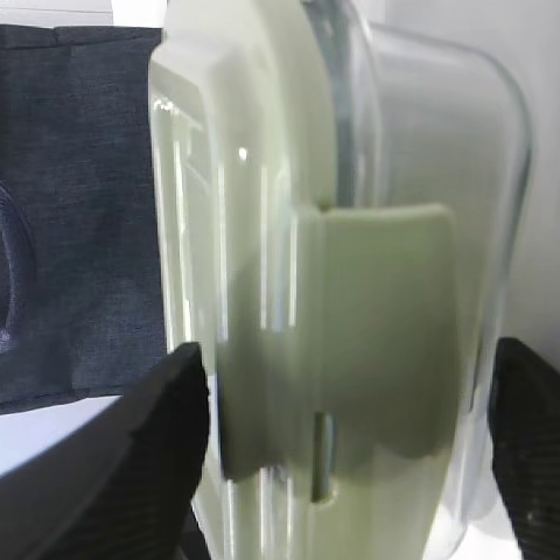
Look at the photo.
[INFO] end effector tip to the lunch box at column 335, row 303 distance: 43 mm.
